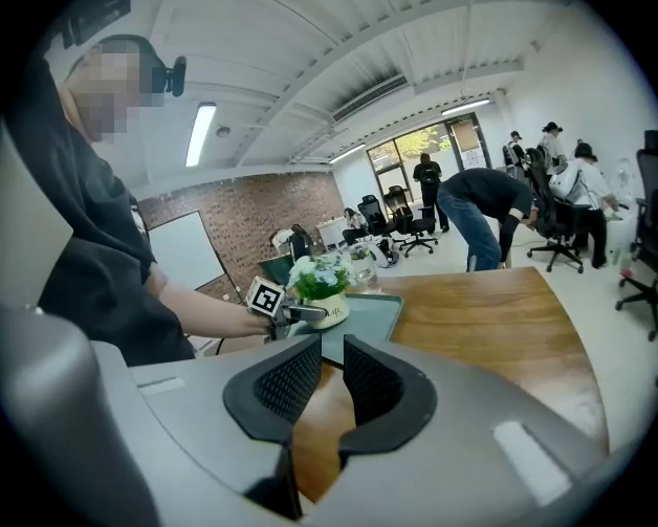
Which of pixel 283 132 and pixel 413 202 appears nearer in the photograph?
pixel 283 132

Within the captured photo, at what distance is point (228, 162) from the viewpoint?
2.655 m

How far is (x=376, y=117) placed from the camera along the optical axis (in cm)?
300.6

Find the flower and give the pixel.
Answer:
(322,285)

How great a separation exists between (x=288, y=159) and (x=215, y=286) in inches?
142.77

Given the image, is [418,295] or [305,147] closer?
[418,295]

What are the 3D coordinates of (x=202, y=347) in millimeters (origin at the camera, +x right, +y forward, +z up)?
(-1801, 1775, -1207)

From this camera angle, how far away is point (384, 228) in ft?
9.000

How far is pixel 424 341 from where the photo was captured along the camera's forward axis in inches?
10.87

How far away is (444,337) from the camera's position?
26.0cm

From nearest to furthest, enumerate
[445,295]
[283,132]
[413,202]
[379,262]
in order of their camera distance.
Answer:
[445,295] → [379,262] → [283,132] → [413,202]

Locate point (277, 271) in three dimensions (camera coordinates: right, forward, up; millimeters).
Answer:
(-1007, 2994, -165)

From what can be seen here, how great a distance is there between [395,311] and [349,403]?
0.250 meters

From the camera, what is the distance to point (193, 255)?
1616 mm

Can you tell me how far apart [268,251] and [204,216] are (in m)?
1.451

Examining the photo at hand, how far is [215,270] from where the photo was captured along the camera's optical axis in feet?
5.907

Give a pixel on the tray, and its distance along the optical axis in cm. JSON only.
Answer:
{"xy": [379, 314], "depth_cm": 40.2}

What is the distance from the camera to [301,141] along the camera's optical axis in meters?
3.182

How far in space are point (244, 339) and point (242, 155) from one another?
341.2 centimetres
